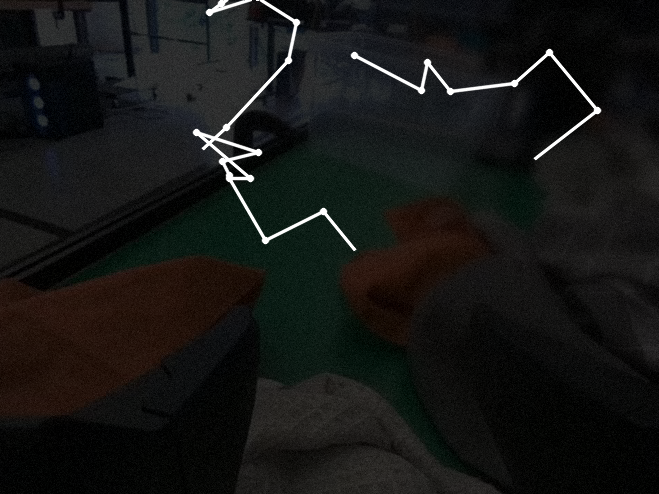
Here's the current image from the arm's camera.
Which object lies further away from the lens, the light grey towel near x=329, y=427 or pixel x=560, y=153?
pixel x=560, y=153
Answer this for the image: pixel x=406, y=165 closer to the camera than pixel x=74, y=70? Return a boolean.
true
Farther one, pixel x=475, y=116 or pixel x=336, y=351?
pixel x=475, y=116
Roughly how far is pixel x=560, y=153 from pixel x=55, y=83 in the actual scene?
~3.588 metres
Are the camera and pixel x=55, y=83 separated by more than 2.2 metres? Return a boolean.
true
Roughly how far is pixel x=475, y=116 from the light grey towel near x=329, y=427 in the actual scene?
~0.465 metres
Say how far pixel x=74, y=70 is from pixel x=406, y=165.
~3.529 metres
